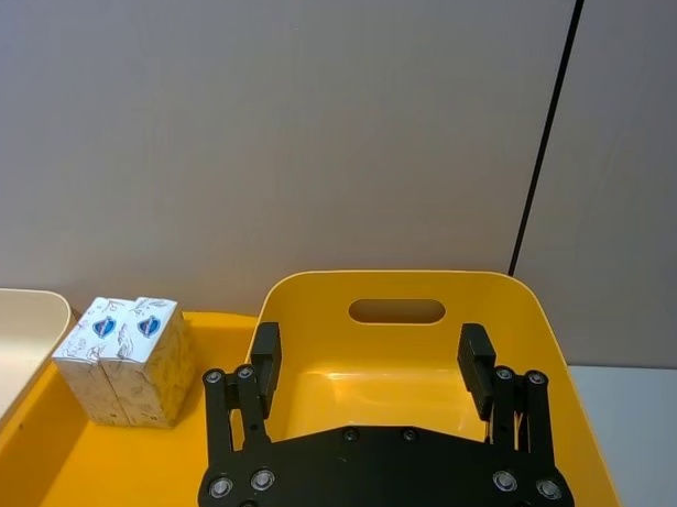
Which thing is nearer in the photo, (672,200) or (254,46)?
(254,46)

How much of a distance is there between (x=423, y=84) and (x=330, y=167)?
81mm

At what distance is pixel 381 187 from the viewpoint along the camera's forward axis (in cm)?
30.1

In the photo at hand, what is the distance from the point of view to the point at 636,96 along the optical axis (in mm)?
241

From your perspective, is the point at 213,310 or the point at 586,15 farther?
the point at 213,310

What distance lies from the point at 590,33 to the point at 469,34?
0.062m

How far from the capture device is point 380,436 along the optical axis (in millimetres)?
119

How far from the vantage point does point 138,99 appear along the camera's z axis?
0.277m

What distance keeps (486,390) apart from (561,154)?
190 mm

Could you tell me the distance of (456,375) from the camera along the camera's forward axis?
395 mm

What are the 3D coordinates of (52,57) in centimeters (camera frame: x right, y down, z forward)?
(-17.5, -12.0, 26.4)

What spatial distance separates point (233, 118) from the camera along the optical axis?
278 mm

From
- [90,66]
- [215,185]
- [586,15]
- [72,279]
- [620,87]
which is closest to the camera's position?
[586,15]

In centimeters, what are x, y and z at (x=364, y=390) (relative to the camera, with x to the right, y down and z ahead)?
(2.4, 12.5, 39.2)

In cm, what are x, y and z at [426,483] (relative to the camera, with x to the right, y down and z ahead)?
(2.2, 5.7, 10.7)

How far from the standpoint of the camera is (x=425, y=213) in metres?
0.311

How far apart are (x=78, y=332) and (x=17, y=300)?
5.40 inches

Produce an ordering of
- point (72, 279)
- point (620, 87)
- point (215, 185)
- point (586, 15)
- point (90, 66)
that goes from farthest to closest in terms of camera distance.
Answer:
1. point (72, 279)
2. point (215, 185)
3. point (90, 66)
4. point (620, 87)
5. point (586, 15)

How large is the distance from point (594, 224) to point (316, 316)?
0.224 meters

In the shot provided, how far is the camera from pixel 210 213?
1.091 ft

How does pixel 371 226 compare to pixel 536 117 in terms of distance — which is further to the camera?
pixel 371 226

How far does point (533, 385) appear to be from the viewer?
0.459 feet

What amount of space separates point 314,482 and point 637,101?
0.872 ft
